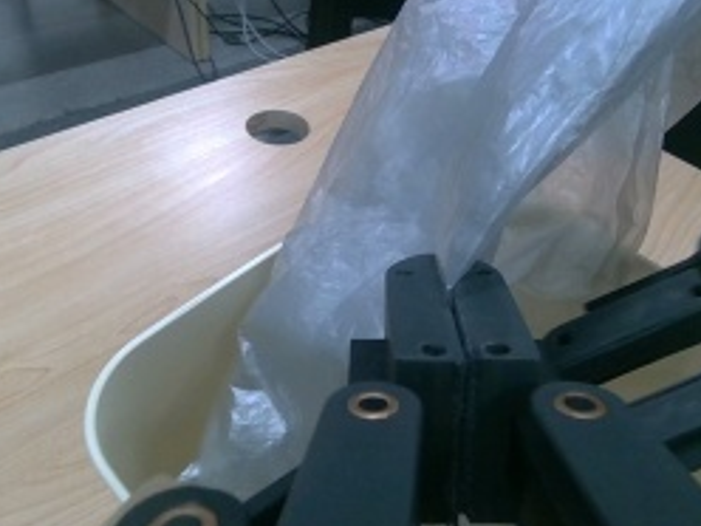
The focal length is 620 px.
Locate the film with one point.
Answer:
(563, 89)

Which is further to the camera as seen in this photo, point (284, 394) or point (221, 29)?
point (221, 29)

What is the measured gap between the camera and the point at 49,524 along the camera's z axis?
0.256 m

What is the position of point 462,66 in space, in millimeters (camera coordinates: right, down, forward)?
(21, -38, 117)

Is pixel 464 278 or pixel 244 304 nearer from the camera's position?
pixel 464 278

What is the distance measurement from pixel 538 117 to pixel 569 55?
0.011m

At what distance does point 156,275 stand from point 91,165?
0.118 meters

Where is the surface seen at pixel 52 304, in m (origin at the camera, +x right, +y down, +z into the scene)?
(-0.160, 0.022, 0.337)

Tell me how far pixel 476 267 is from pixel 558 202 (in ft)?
0.121

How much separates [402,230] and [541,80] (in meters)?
0.038

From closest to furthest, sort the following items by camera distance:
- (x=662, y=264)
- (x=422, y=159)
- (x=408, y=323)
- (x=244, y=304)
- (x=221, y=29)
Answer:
(x=408, y=323) < (x=422, y=159) < (x=244, y=304) < (x=662, y=264) < (x=221, y=29)

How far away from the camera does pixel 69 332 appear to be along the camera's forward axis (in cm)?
32.5

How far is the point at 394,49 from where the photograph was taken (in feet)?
0.456

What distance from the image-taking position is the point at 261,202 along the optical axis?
41.8 centimetres

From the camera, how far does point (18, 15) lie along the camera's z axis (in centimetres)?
176.1

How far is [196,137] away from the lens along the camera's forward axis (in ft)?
1.516

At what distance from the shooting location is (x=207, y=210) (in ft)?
1.330

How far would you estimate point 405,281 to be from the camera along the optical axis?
0.100 meters
